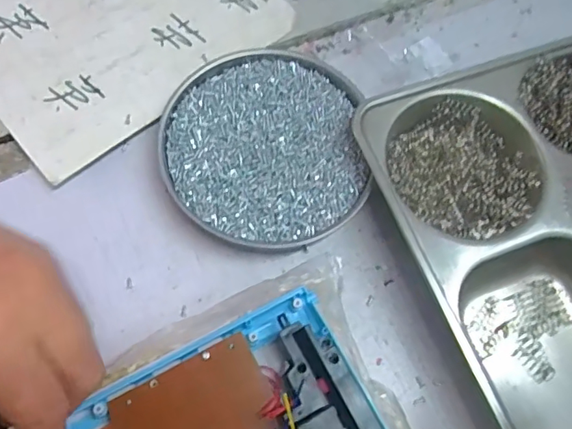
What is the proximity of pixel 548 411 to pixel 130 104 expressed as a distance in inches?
12.55

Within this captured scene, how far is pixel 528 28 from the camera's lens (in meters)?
0.40

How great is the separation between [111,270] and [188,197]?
6.4 cm

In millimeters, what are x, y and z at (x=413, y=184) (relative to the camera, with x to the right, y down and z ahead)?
(81, -19, 328)

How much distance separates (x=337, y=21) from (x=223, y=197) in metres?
0.17

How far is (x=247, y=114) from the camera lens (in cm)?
34.4

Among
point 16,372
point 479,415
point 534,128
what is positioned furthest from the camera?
point 534,128

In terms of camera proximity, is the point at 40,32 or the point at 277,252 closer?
the point at 277,252

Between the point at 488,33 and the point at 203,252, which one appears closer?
the point at 203,252

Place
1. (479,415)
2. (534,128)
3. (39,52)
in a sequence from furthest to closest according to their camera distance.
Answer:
(39,52), (534,128), (479,415)

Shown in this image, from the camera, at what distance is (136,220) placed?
1.075ft

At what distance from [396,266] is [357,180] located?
5.9cm

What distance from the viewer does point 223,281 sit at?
1.039 feet

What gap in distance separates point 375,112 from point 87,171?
0.19 meters

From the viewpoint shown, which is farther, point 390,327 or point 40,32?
point 40,32

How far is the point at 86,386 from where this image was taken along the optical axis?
0.738 ft

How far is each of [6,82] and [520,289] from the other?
363 millimetres

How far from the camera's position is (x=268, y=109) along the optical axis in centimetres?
34.5

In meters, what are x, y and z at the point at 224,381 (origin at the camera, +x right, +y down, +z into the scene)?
(-0.031, 0.084, 0.261)

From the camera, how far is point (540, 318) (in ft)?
1.03

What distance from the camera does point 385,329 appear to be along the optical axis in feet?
1.03

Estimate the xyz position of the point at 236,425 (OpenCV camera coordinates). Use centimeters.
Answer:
(-2.4, 10.3, 25.3)

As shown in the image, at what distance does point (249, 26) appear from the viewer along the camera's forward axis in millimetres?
381
